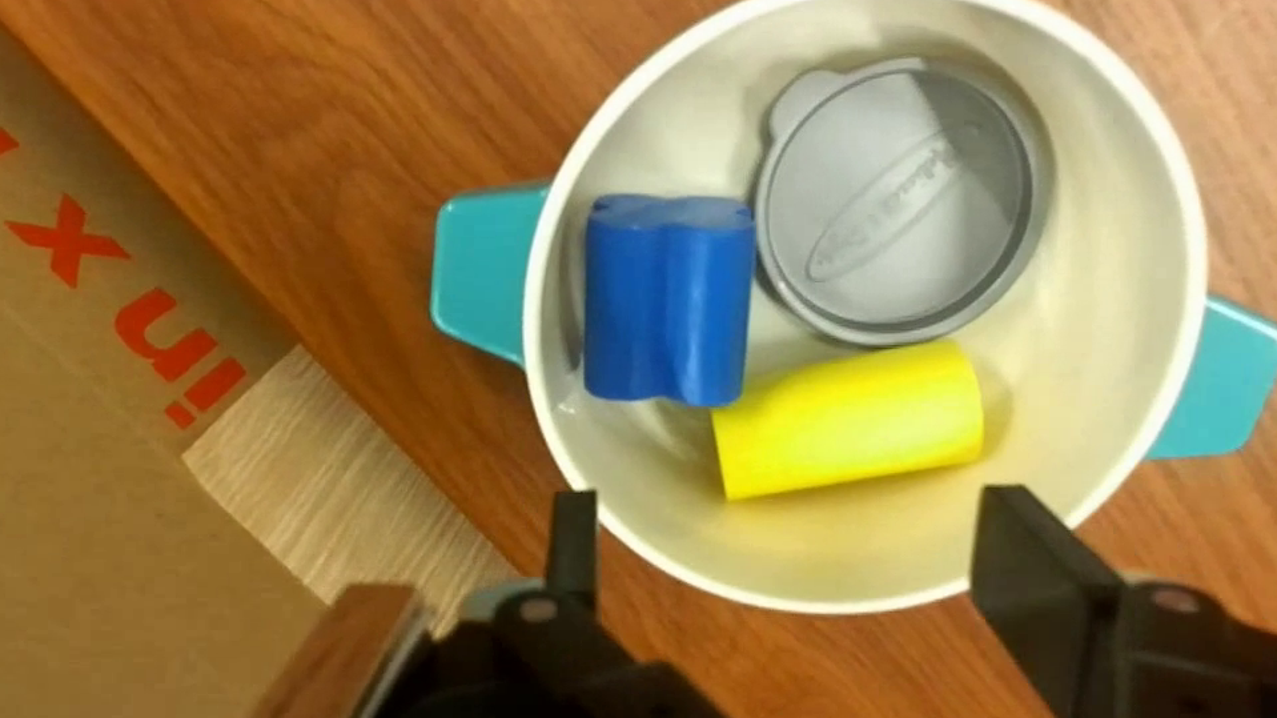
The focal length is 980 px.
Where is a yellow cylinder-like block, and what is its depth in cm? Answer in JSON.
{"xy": [874, 413], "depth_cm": 22.5}
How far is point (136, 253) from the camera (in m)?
0.266
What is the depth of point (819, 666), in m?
0.291
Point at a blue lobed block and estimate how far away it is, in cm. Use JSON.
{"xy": [667, 243], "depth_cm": 20.2}
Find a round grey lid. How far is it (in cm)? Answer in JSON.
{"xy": [904, 176], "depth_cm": 22.8}
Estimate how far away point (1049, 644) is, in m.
0.142
